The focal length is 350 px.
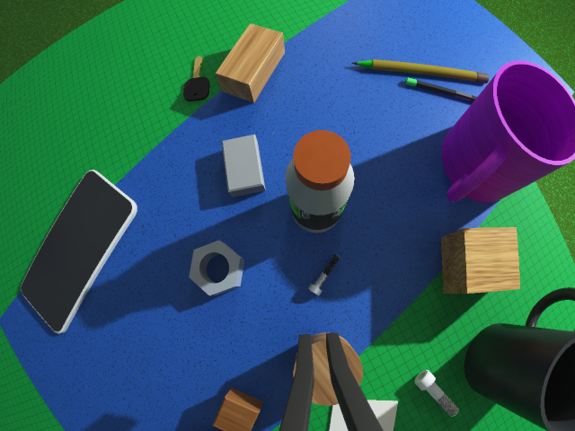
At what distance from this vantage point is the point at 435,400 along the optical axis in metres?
0.25

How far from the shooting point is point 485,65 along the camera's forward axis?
1.039 feet

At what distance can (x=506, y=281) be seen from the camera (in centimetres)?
22.5

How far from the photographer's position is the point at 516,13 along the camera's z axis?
1.28 meters

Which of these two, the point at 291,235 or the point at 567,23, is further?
the point at 567,23

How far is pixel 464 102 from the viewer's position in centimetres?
30.8

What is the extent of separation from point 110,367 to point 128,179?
17.8 cm

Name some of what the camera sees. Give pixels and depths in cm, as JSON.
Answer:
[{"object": "bottle", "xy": [319, 180], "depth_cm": 17.7}, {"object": "bolt", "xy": [322, 277], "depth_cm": 27.3}, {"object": "tile", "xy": [380, 409], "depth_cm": 25.4}, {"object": "cube", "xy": [481, 260], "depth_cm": 23.0}, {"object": "nut", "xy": [202, 264], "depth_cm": 27.6}, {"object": "block", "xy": [237, 411], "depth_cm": 23.5}]

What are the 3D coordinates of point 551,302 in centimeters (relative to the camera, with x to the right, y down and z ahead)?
(21.3, 7.0, 22.2)

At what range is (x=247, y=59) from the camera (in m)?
0.29

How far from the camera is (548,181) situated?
1099 mm

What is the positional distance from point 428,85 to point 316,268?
8.06 inches

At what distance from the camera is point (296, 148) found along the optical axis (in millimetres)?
181

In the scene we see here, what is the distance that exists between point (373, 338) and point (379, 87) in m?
0.23

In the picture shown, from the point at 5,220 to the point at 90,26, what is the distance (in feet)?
0.86

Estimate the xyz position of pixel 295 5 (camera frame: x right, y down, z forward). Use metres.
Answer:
(0.007, -0.234, 0.344)
